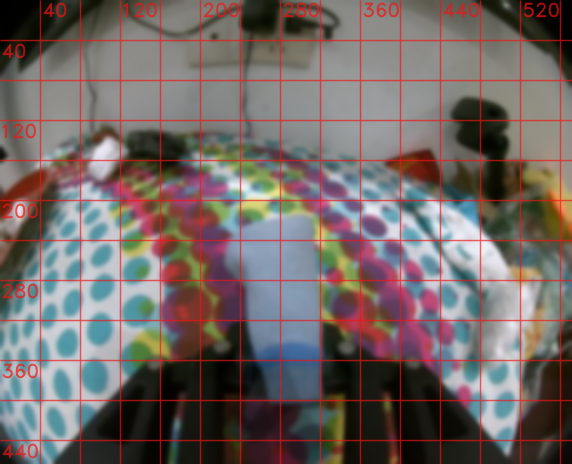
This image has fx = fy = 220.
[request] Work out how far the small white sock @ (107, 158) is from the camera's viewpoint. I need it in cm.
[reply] 18.8 centimeters
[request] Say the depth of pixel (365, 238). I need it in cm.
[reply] 17.9 centimeters
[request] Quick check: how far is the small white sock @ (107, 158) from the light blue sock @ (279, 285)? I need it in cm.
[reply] 26.6 centimeters
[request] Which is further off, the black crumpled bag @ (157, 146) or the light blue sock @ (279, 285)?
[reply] the black crumpled bag
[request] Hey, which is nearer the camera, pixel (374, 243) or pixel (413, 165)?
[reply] pixel (374, 243)
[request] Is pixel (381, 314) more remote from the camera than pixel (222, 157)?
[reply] no
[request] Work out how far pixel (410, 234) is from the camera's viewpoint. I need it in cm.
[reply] 18.8 centimeters
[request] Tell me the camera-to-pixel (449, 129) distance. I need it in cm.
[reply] 20.8 centimeters
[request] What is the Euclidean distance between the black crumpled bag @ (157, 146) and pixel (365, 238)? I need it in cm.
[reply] 22.5 centimeters
